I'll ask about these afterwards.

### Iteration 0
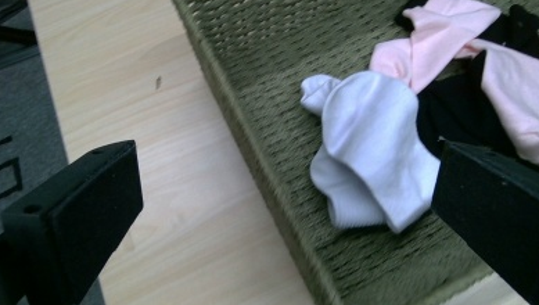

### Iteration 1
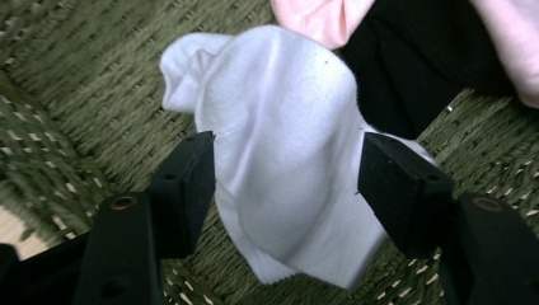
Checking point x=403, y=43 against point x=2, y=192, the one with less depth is point x=2, y=192.
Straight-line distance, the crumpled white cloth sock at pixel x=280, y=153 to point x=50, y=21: 6 inches.

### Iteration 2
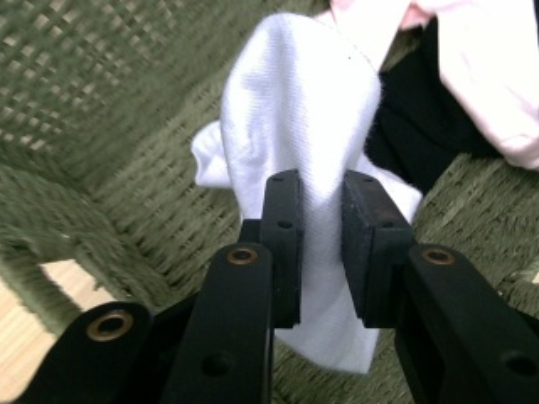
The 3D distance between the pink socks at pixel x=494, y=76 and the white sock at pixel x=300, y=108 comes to 6 inches.
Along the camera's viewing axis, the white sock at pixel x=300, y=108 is 5 inches out.
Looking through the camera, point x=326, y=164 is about 5 inches away.
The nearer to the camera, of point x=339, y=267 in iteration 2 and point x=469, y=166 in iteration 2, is point x=339, y=267 in iteration 2.
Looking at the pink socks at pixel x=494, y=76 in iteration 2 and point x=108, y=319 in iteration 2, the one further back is the pink socks at pixel x=494, y=76 in iteration 2.
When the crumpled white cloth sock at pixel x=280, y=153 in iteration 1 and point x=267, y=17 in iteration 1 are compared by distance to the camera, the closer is the crumpled white cloth sock at pixel x=280, y=153 in iteration 1.
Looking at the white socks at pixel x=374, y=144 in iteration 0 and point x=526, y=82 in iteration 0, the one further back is point x=526, y=82 in iteration 0.
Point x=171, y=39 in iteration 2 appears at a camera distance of 10 inches.
